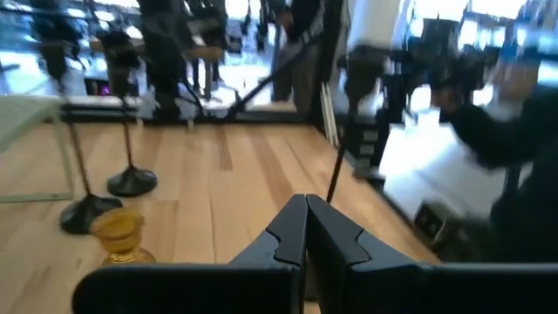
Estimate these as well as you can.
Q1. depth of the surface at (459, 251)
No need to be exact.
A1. Roughly 14 inches.

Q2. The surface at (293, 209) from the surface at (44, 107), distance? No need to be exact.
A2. Roughly 15 inches.

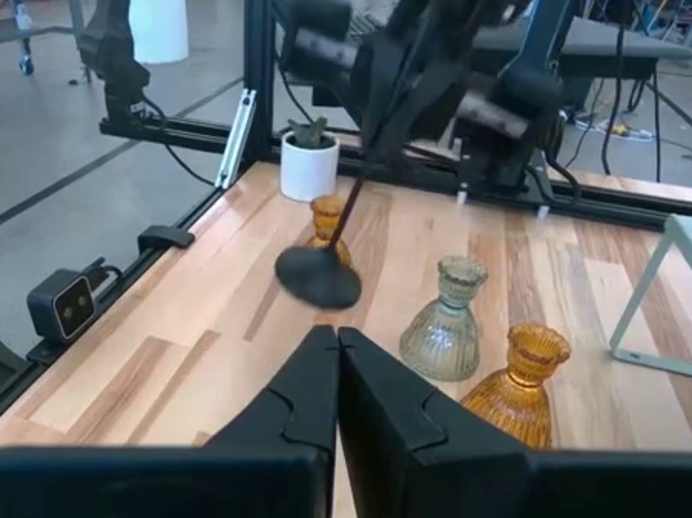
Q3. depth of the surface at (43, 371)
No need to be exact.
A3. Roughly 14 inches.

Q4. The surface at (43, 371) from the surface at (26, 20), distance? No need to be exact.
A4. Roughly 158 inches.

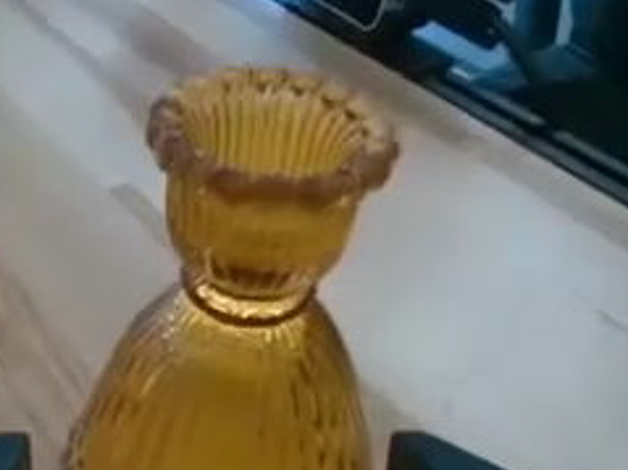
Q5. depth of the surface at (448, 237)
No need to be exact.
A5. Roughly 12 inches.

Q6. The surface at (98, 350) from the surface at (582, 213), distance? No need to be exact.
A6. Roughly 7 inches.

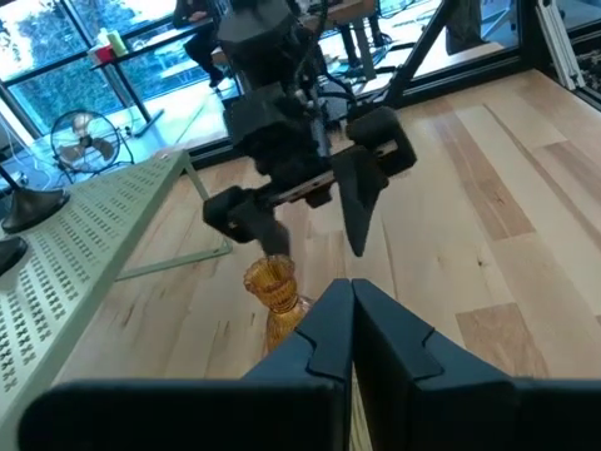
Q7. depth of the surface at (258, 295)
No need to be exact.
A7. Roughly 12 inches.

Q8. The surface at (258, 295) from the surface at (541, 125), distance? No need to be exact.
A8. Roughly 17 inches.

